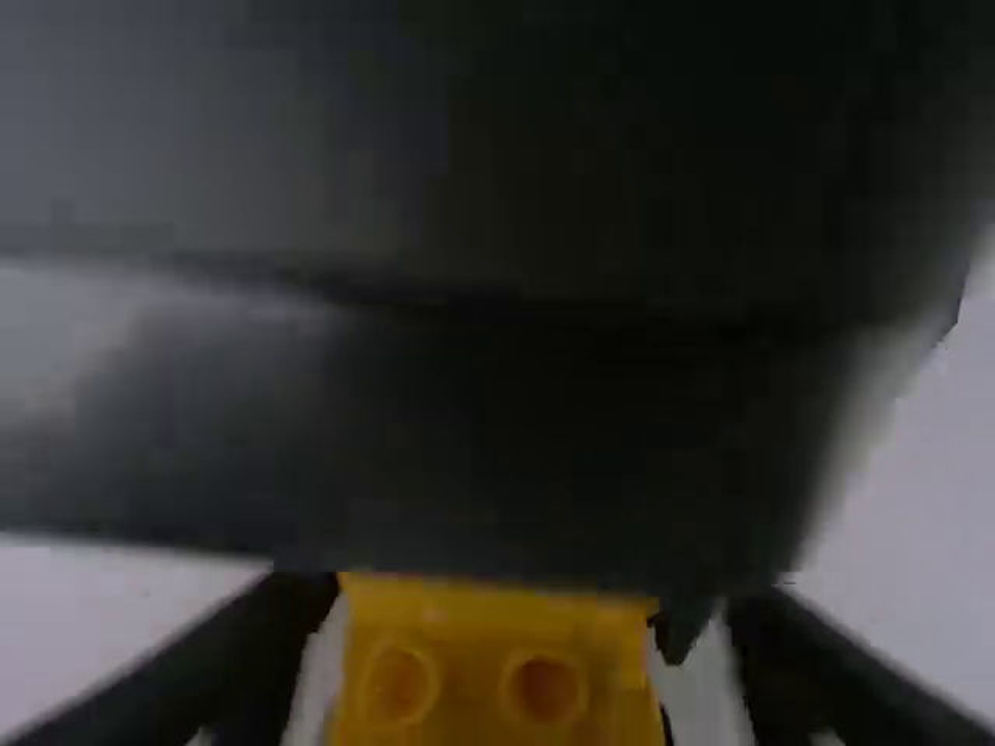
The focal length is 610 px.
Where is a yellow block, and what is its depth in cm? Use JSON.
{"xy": [457, 664], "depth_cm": 8.5}
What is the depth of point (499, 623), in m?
0.086
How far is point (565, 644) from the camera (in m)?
0.085
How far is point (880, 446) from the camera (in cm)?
13.0
